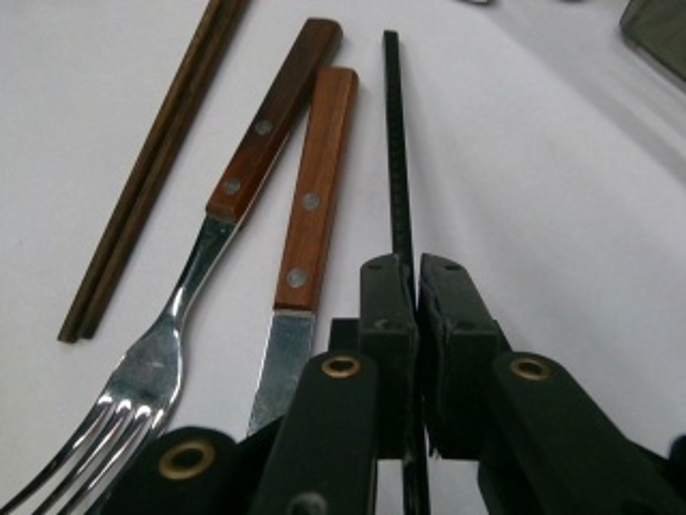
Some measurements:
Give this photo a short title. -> Gripper Over Tableware
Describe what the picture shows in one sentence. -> A black robot gripper holds a thin dark stick-like object over a white surface, beside a wooden-handled fork, a wooden-handled knife and a pair of brown chopsticks.
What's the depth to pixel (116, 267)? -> 15.9 cm.
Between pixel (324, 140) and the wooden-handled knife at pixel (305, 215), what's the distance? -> 3.0 cm.
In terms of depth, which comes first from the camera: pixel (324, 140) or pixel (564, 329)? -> Pixel (564, 329).
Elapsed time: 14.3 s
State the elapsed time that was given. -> The elapsed time is 14.3 s.
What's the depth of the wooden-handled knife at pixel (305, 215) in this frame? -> 15.1 cm.
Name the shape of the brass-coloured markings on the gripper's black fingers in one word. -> Rings
